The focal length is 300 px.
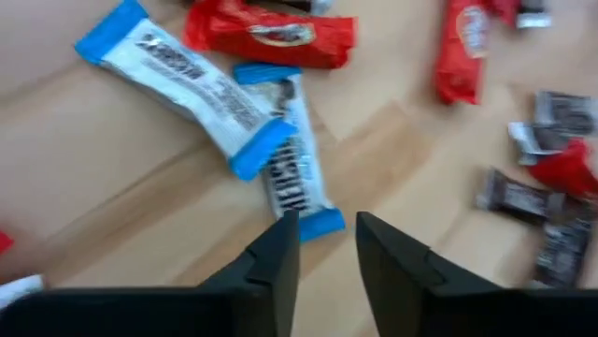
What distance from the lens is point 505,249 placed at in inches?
8.09

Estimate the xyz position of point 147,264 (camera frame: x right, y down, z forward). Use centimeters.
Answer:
(-6.8, 4.1, 13.2)

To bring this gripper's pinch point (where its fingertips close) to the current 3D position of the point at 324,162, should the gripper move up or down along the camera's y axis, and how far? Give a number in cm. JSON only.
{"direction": "up", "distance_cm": 2.4}

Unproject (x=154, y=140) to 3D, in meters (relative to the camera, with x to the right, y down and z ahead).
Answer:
(-0.067, -0.014, 0.137)

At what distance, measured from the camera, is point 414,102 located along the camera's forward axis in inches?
7.43

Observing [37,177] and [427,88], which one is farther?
[427,88]

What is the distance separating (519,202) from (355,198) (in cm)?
12.1

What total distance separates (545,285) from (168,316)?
24.9 cm

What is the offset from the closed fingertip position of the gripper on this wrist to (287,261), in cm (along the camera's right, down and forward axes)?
(-1.3, 0.2, -3.9)

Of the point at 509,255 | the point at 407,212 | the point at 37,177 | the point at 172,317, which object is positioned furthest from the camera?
the point at 509,255

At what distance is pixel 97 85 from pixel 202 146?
0.166ft

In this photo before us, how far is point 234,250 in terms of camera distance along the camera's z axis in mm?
145

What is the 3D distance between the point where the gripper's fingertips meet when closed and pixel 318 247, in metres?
0.055

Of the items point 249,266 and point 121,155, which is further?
point 121,155

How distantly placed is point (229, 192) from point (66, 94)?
8.0 cm

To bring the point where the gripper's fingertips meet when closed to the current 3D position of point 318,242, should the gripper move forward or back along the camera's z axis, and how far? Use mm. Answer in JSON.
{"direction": "forward", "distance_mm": 51}

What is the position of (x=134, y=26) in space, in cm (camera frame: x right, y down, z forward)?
(-7.3, -6.3, 13.1)

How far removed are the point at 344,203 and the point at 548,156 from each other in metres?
0.158

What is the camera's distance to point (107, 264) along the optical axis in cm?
12.7

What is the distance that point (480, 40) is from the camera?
0.189 m

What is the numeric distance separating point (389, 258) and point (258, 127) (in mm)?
87

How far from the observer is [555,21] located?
0.800 feet

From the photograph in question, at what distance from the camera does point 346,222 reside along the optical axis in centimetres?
16.7

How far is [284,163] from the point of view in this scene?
0.149 metres

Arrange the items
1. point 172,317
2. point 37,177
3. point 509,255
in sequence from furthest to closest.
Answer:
point 509,255, point 37,177, point 172,317

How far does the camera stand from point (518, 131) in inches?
8.38

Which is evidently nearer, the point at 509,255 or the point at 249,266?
the point at 249,266
